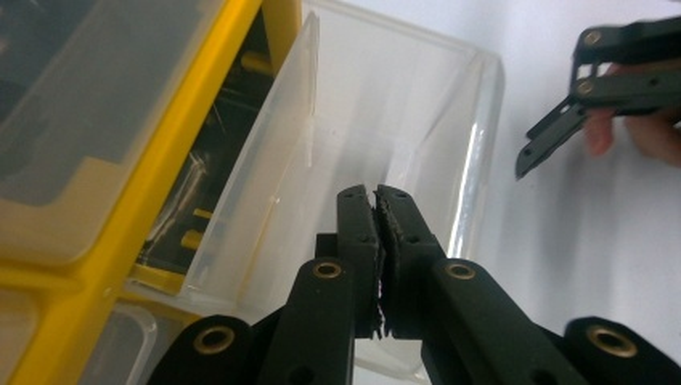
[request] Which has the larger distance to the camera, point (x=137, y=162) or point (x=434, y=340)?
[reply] point (x=137, y=162)
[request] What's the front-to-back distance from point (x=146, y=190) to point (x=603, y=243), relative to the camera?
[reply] 5.1 in
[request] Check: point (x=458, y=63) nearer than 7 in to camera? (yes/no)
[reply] yes
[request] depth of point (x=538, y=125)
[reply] 6.5 in
